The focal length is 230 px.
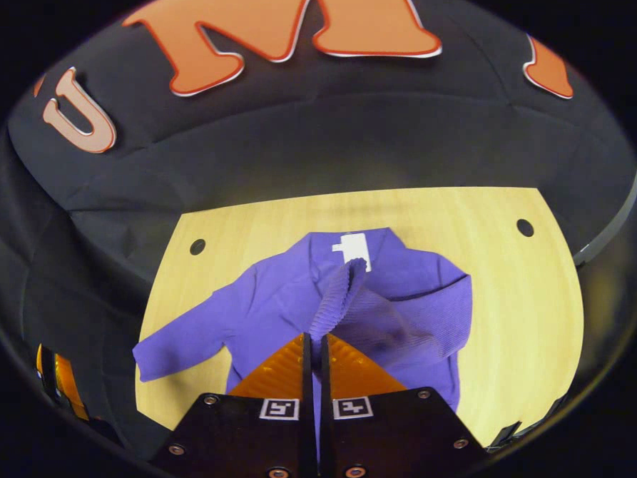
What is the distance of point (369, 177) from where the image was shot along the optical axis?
47.4 cm

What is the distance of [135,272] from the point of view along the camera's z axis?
1.954 ft

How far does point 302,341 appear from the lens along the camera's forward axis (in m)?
0.126

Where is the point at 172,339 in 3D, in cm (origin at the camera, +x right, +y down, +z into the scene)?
(-30.5, 23.8, 36.5)

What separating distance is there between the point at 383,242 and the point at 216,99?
40.8 cm

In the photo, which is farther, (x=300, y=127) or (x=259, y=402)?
(x=300, y=127)

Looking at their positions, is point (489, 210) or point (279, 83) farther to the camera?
point (489, 210)

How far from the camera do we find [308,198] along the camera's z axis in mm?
560

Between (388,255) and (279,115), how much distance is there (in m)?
0.334

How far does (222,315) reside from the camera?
0.405 metres

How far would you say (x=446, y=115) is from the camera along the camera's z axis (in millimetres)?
275

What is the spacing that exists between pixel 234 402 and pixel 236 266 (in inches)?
17.87

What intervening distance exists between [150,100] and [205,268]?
436 millimetres

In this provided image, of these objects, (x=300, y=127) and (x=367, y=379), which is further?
(x=300, y=127)

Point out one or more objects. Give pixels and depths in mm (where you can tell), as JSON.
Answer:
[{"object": "white tag", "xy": [354, 249], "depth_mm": 442}, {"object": "wooden table", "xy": [513, 302]}, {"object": "purple long-sleeved garment", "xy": [277, 295], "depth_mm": 405}]

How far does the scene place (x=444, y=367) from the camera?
0.267 m

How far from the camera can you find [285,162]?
0.420 meters

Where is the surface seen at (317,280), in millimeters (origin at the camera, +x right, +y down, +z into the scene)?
(-1, 86, 412)
